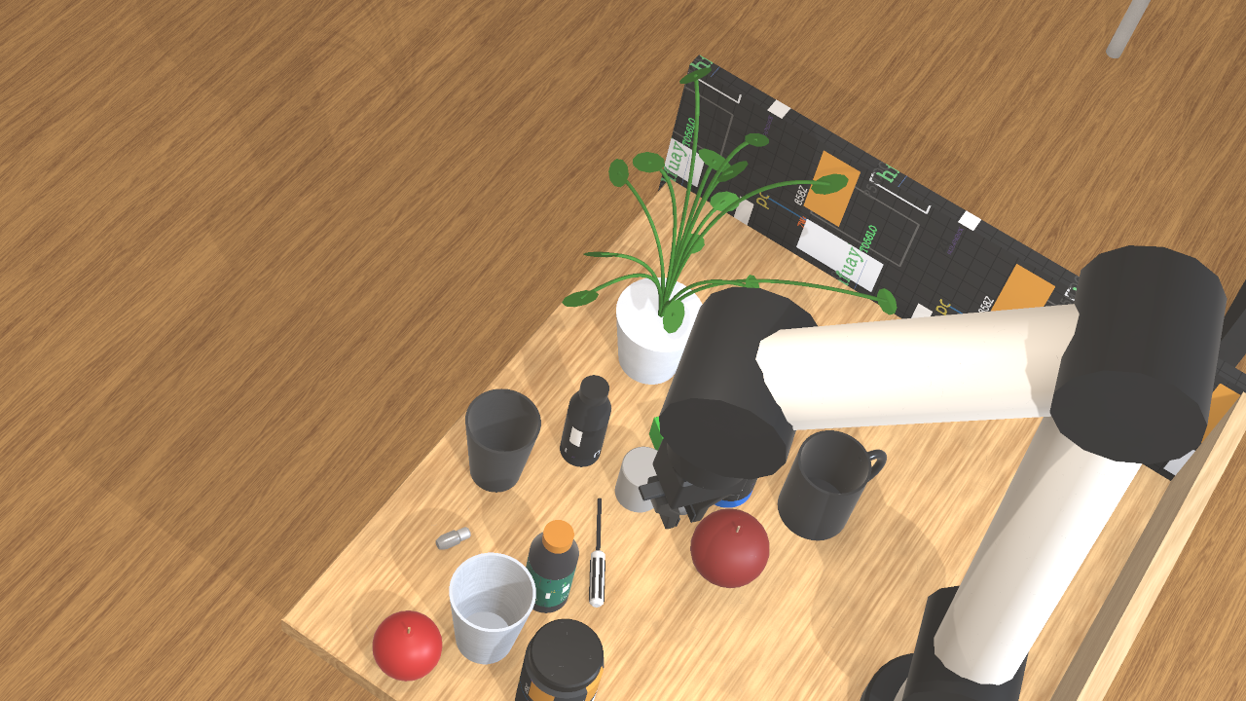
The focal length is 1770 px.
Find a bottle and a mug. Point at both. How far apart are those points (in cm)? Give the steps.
Bottle: pixel (553, 565), depth: about 171.9 cm
Mug: pixel (831, 473), depth: about 191.1 cm
Offset in the image plane: about 30.3 cm
Depth offset = 191.1 - 171.9 = 19.2 cm
Total distance = sqrt(offset in the image plane^2 + depth offset^2) = sqrt(30.3^2 + 19.2^2) = 35.9 cm
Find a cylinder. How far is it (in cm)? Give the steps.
Pixel: (635, 477)
Edge pixels: (632, 510), (639, 447)
Size in the image = sqrt((639 - 632)^2 + (510 - 447)^2) = 63 px
Actual size: about 6.8 cm
Depth = focal length * actual size / size in the image = 1770 * 6.8 / 63 = 191.0 cm
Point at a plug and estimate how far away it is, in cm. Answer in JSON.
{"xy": [453, 538], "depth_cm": 181.4}
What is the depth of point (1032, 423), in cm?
201.3
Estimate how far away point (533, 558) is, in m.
1.727
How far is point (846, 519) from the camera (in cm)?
187.3
